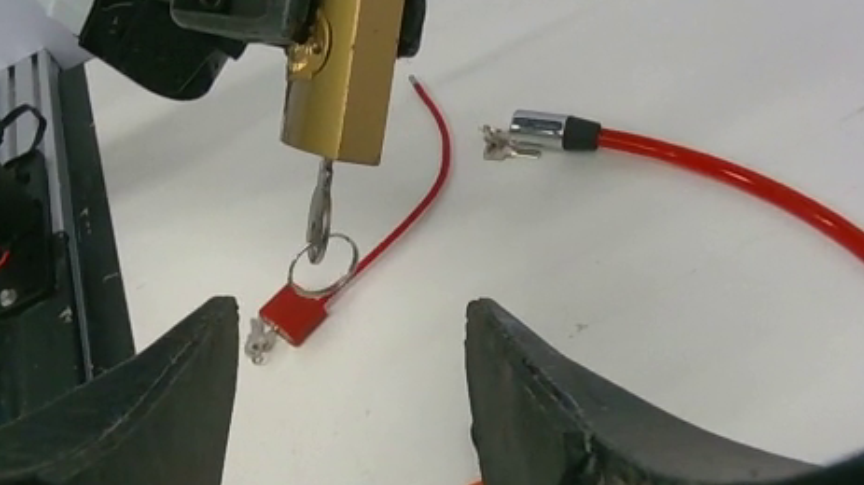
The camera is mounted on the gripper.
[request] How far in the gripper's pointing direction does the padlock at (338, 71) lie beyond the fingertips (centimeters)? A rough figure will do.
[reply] Approximately 3 cm.
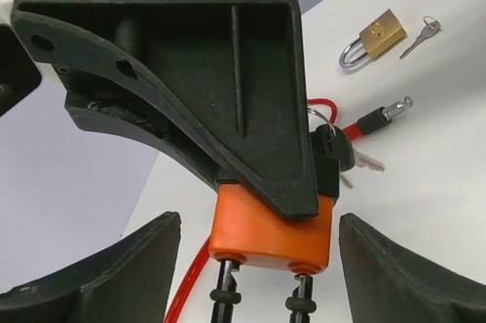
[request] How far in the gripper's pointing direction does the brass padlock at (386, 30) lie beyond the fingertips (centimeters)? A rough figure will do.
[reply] Approximately 26 cm.
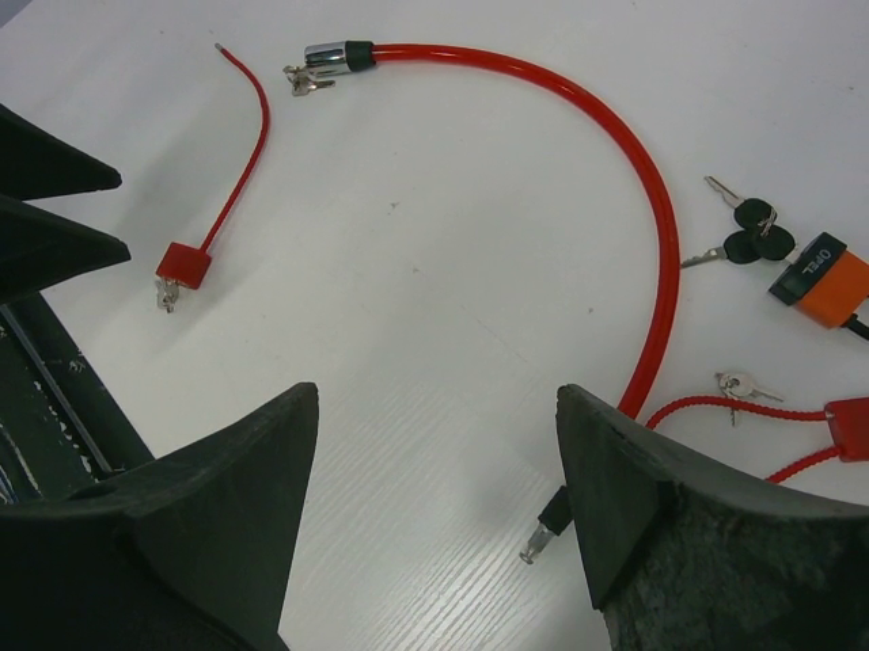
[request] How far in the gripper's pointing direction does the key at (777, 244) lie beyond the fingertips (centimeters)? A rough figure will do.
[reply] Approximately 17 cm.
